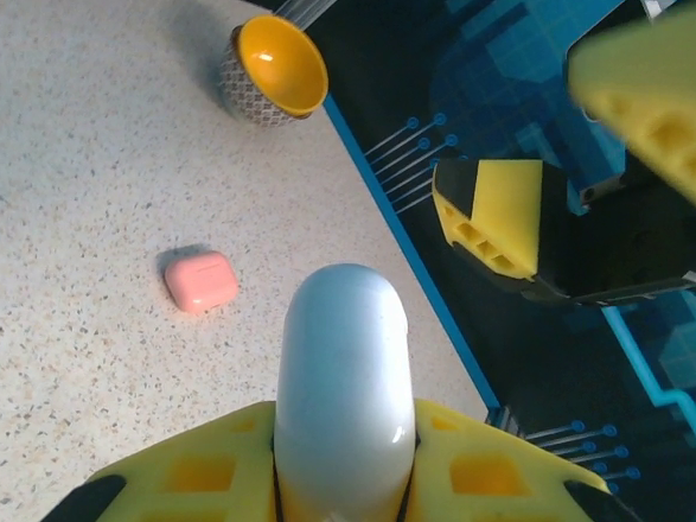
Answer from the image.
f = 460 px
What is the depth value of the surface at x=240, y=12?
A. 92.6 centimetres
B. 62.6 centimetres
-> B
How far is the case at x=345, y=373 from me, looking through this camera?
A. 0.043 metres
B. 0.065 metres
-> B
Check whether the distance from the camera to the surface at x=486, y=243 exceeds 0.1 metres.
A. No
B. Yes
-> B
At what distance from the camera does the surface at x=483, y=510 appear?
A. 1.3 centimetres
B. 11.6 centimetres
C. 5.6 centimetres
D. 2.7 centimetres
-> C
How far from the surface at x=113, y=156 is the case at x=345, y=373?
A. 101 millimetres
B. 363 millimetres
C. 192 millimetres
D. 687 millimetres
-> B
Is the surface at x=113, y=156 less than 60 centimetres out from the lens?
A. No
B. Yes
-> B
